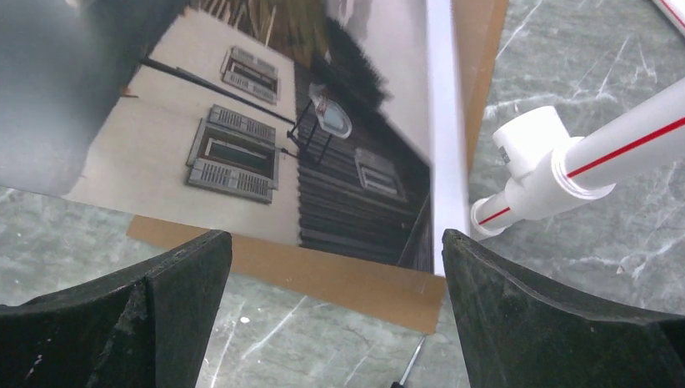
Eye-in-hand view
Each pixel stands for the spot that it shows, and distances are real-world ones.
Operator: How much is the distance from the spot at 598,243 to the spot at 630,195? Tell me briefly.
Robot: The distance is about 0.067 meters.
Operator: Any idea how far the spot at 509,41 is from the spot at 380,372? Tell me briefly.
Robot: ~0.390 meters
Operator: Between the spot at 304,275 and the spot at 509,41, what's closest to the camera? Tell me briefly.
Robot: The spot at 304,275 is nearer the lens.
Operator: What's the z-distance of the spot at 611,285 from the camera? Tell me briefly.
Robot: 0.345 meters or so.
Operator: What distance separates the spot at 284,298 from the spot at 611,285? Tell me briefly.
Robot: Just about 0.316 meters.
